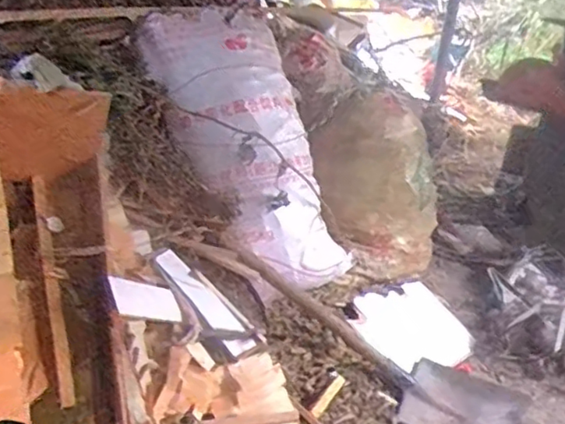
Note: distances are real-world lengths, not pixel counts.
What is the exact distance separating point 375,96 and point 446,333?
72.0 centimetres

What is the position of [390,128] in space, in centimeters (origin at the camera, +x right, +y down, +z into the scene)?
(31.8, -24.5, 183.5)

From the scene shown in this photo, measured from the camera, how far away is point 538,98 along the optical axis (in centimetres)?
219.3

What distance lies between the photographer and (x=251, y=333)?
131.2 centimetres

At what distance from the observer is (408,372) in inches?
56.93

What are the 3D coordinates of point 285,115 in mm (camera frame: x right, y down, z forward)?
(8, -244, 1585)

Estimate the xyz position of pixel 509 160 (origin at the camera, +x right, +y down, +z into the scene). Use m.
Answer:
(0.968, -0.218, 2.633)

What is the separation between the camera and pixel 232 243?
57.00 inches

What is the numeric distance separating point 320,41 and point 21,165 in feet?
4.549

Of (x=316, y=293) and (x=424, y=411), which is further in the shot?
(x=316, y=293)

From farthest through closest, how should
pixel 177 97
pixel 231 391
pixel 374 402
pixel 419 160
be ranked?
pixel 419 160 > pixel 177 97 > pixel 374 402 > pixel 231 391

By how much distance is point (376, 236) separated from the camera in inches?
69.16

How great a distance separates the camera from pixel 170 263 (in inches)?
52.96

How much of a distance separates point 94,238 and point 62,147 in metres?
0.241

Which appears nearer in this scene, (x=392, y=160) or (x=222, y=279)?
(x=222, y=279)

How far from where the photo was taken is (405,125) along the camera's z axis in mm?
1842

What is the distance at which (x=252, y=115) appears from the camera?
1.570 m

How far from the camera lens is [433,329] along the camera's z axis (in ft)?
5.245

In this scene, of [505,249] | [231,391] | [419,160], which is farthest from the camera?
[505,249]

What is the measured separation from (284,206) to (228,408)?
19.54 inches

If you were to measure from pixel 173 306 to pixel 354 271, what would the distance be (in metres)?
0.664

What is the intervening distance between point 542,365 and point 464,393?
275 mm

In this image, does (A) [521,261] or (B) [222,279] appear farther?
(A) [521,261]
